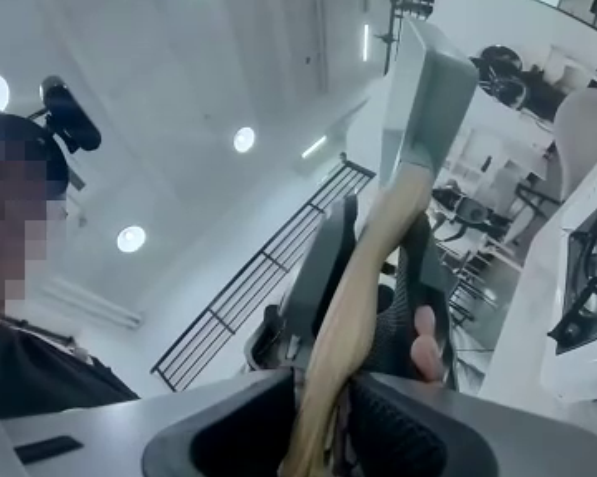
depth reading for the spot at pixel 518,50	1.94 m
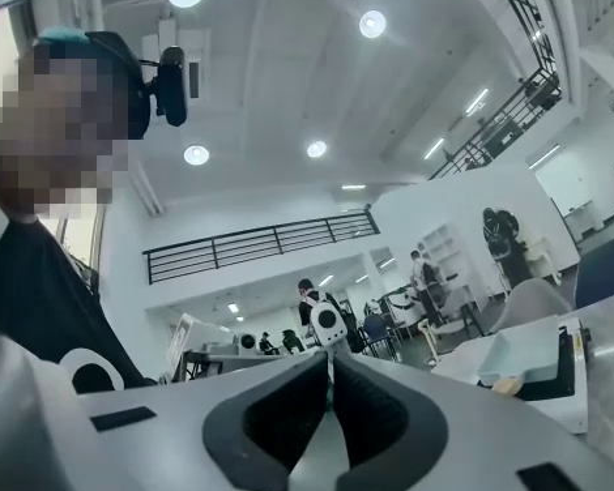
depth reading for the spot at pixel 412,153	6.99 m
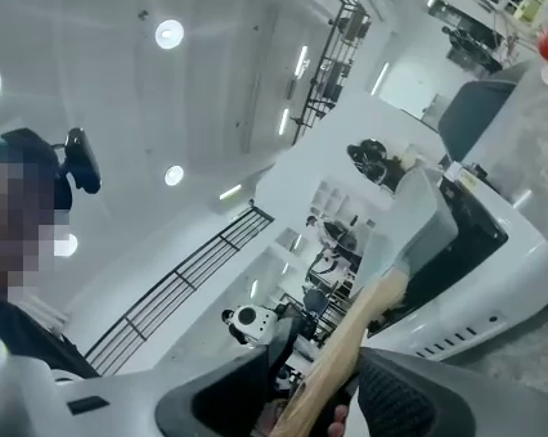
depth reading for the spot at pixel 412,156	2.75 m
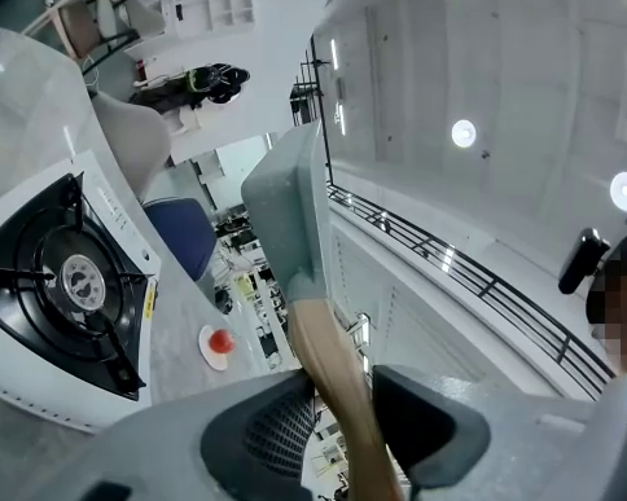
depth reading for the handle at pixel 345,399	0.17 m
